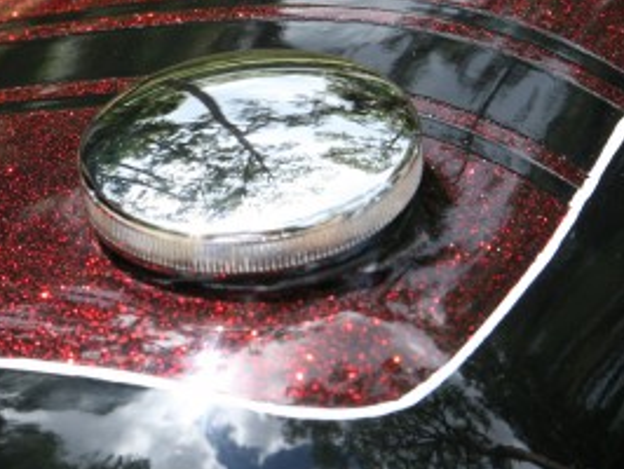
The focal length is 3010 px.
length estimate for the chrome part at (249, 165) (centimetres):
7.4
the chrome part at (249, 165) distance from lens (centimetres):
65.9
